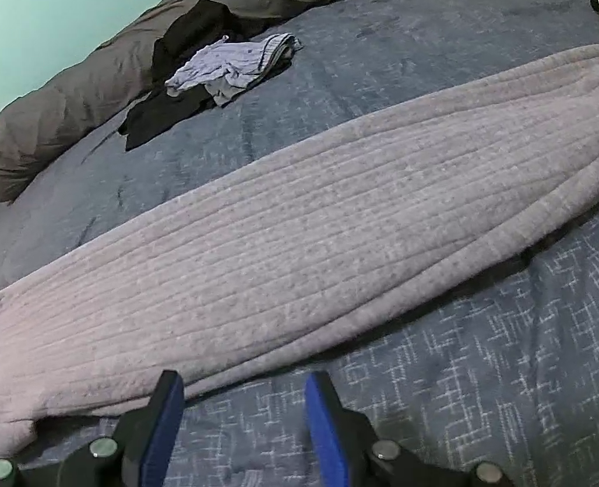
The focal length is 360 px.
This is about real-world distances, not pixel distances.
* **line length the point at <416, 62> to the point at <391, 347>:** 339 mm
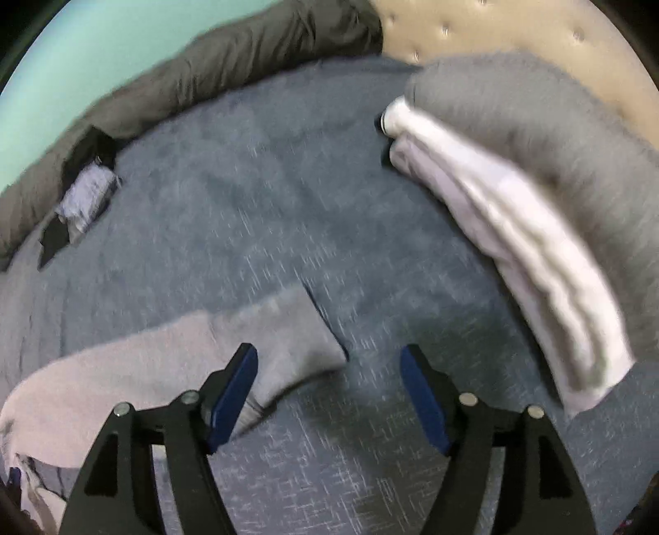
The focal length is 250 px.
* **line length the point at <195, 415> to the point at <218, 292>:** 174 mm
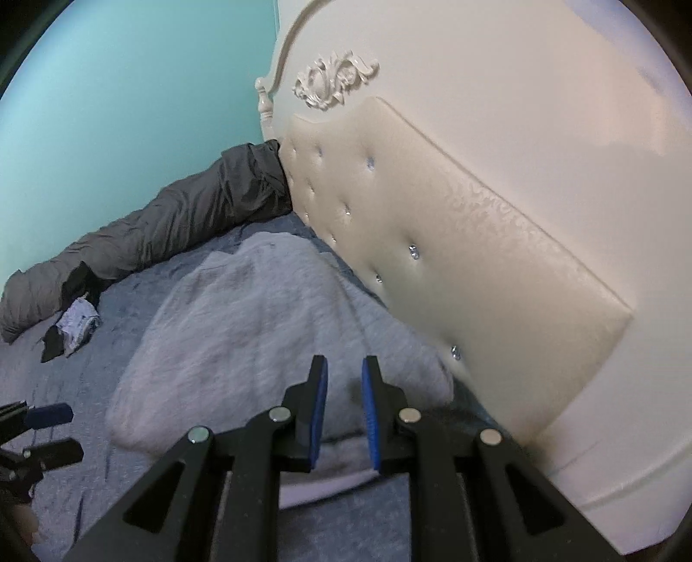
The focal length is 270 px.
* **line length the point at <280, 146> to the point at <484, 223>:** 766 mm
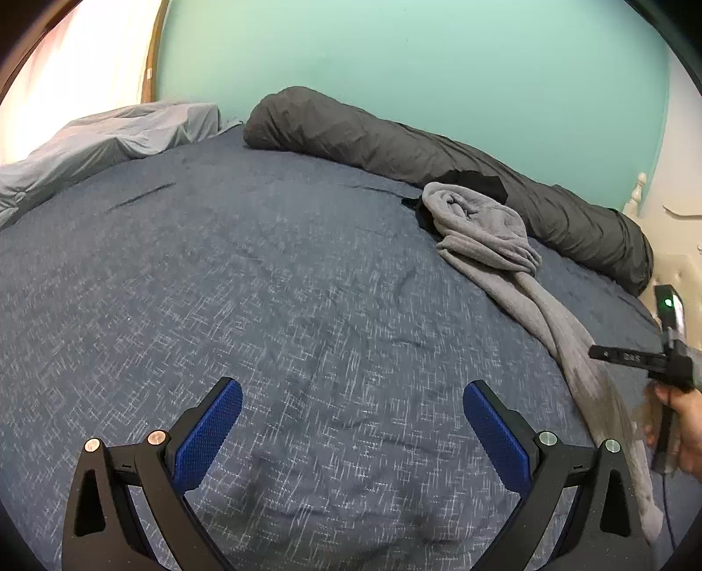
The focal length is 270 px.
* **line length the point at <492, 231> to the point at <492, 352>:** 327 mm
